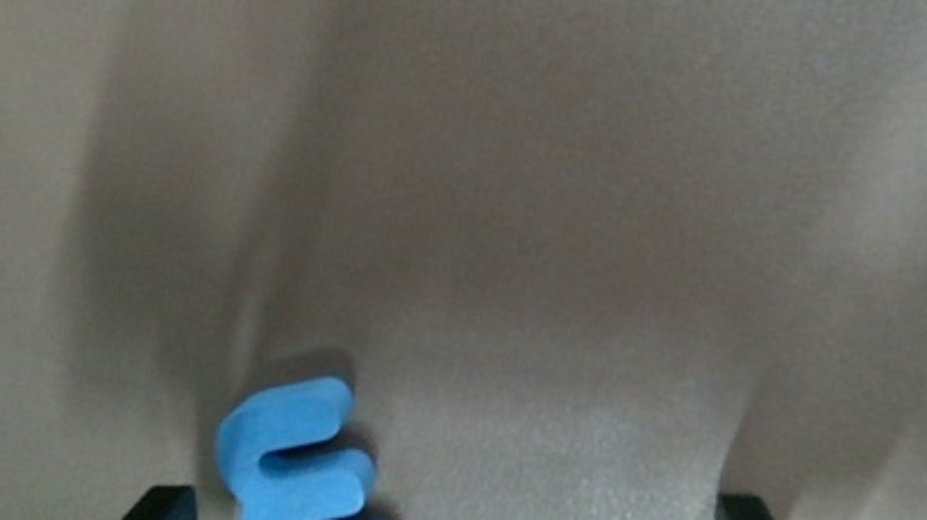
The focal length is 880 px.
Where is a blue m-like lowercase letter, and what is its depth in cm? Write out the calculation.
Pixel: (301, 489)
Edges: (241, 515), (375, 472)
Size in the image = √((375 − 241)² + (515 − 472)²) = 141 px
Actual size ≈ 2.4 cm
Distance = focal length × actual size ÷ size in the image = 880 × 2.4 ÷ 141 = 15.0 cm
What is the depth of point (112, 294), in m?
0.153
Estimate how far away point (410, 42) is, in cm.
13.8
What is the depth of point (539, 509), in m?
0.149
